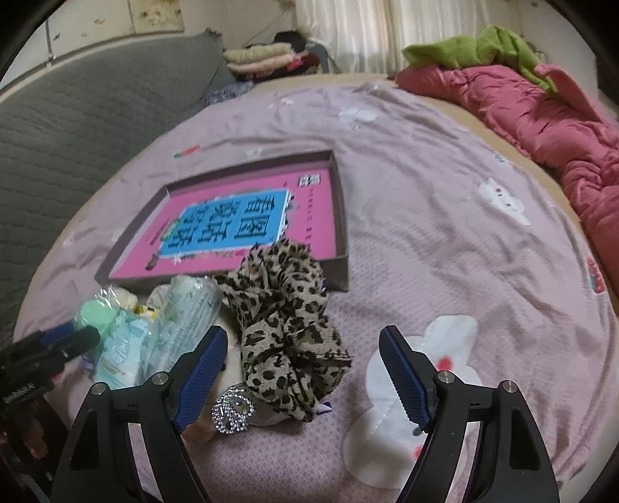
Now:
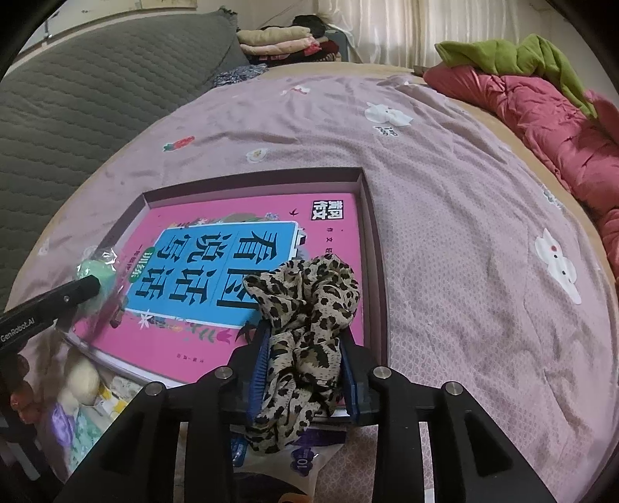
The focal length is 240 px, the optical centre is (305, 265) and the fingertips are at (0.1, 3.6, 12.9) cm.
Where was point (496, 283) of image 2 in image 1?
[437, 209]
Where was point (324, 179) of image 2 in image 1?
[306, 161]
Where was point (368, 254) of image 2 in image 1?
[337, 196]
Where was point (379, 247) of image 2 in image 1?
[343, 195]
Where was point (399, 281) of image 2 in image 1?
[359, 210]
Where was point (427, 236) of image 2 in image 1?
[382, 186]
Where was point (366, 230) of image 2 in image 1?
[336, 186]
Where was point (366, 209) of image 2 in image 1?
[335, 175]
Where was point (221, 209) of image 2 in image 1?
[231, 188]
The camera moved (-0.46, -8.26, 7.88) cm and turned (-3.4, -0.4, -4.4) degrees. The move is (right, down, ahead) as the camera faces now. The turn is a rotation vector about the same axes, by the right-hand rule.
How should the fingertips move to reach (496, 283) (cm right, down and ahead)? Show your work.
Same point in image 1: (437, 209)
Lens distortion: too large to triangulate
Estimated depth ≈ 15.8 cm
Right of the camera ≈ 16.5 cm
Down from the camera ≈ 1.6 cm
From the fingertips = (right, down, depth) − fingertips = (16.5, 1.6, 15.8) − (0.1, 3.6, 12.9) = (16.4, -2.0, 2.9) cm
Would closing now pinch that exact spot? no
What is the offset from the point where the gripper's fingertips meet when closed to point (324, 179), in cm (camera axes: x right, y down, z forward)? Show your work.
Same point in image 1: (306, 161)
Lens distortion: too large to triangulate
Estimated depth ≈ 24.8 cm
Right of the camera ≈ 2.1 cm
Down from the camera ≈ -9.3 cm
From the fingertips = (right, down, depth) − fingertips = (2.1, -9.3, 24.8) − (0.1, 3.6, 12.9) = (2.0, -12.9, 11.9) cm
Would closing now pinch that exact spot? no
